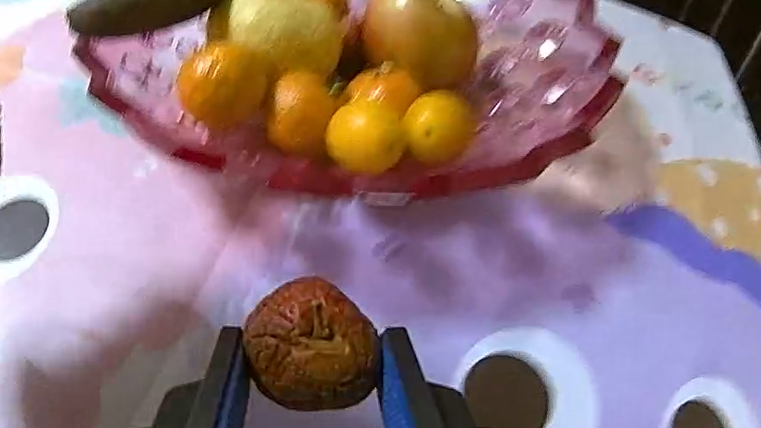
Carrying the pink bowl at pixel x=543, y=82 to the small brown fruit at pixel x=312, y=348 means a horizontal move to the left in the frame.
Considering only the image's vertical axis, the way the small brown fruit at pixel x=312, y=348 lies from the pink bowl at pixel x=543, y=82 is down.
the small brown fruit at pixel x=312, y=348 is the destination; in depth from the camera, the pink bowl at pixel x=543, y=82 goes closer
